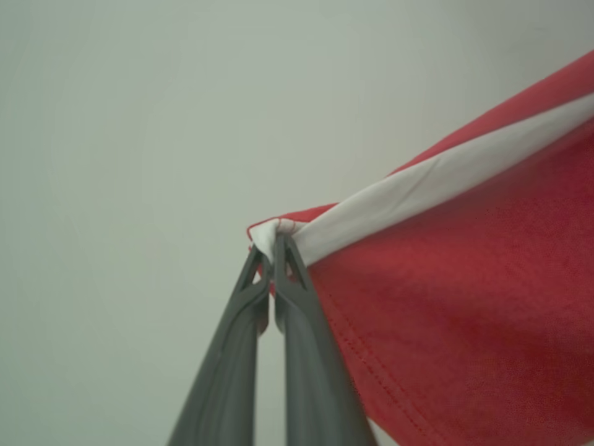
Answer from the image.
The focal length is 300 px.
So how far away from us is the surface at column 54, row 301 in this picture? No need to be exact.
32 cm
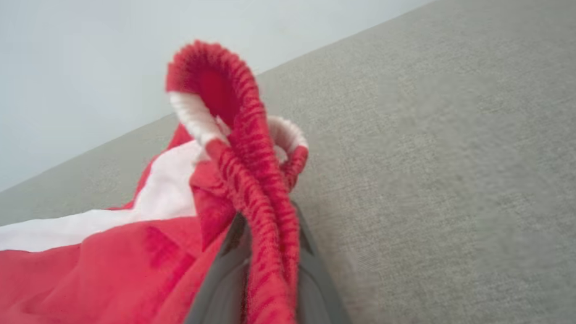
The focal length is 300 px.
So how far away from us is the surface at column 450, row 216 in this picture? No need to be exact.
14 cm
